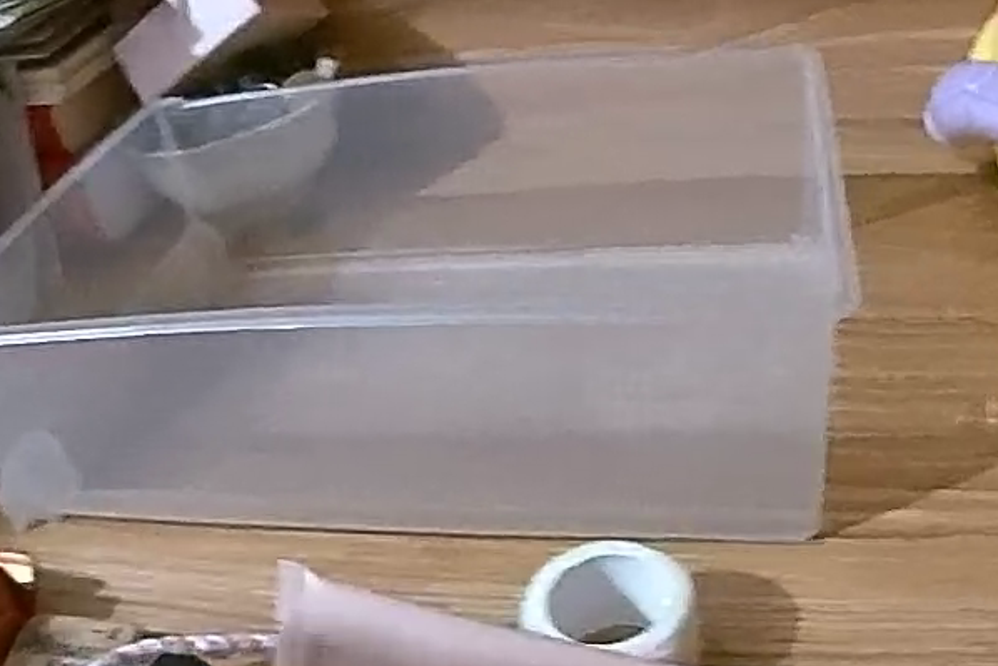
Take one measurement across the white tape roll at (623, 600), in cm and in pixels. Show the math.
True size ≈ 3.8 cm
Edges: (533, 575), (696, 614)
Size in pixels = √((696 − 533)² + (614 − 575)²) = 168 px
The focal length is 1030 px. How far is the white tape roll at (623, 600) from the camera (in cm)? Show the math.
Depth = focal length × true size / size in pixels = 1030 × 3.8 / 168 = 23.3 cm
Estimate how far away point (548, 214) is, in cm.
38.4
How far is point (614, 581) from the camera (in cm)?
23.2
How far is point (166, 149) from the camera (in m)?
0.38
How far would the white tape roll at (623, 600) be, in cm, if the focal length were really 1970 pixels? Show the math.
Depth = focal length × true size / size in pixels = 1970 × 3.8 / 168 = 44.6 cm
